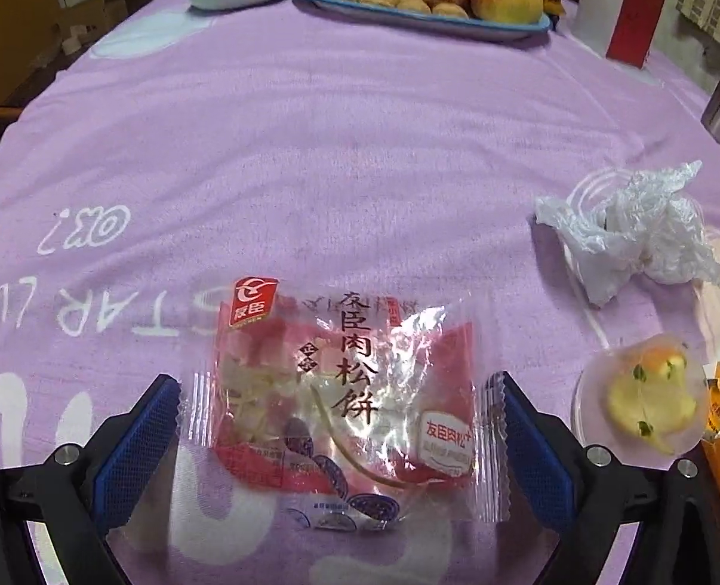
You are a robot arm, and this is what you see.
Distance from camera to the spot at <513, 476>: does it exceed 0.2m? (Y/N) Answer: N
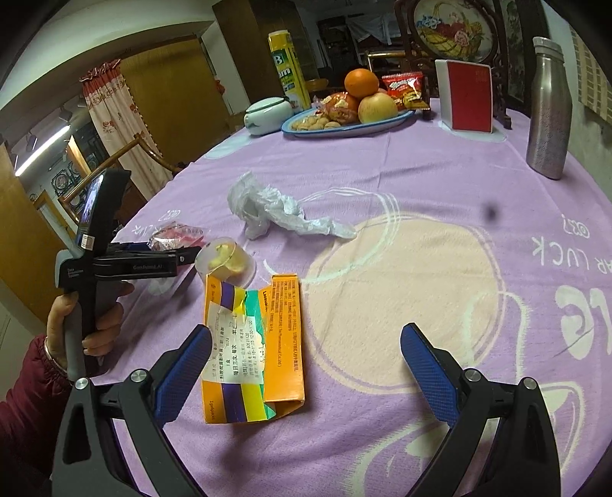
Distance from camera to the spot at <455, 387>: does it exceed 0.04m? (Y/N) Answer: Y
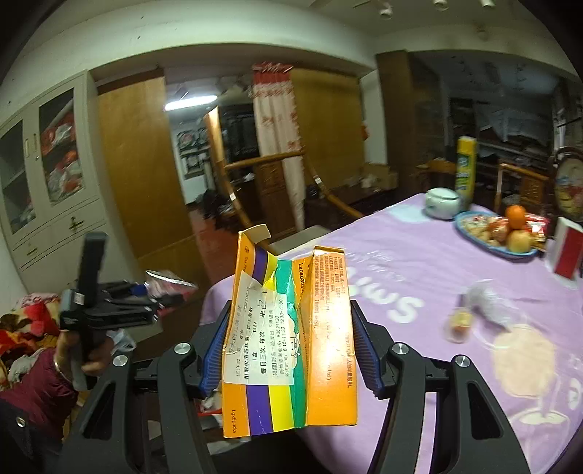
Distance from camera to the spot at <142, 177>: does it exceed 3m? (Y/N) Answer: N
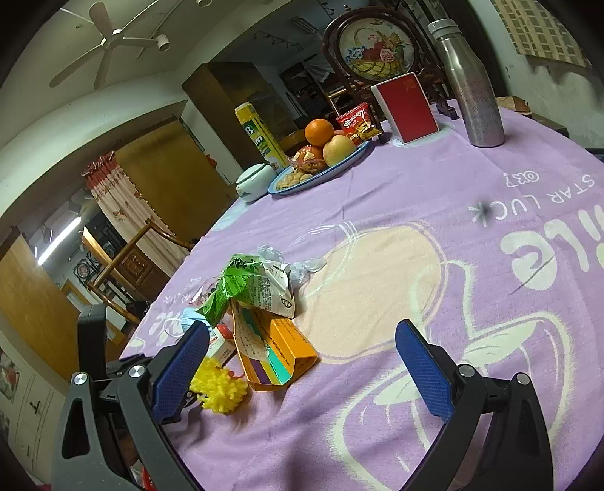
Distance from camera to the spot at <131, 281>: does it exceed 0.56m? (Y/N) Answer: Y
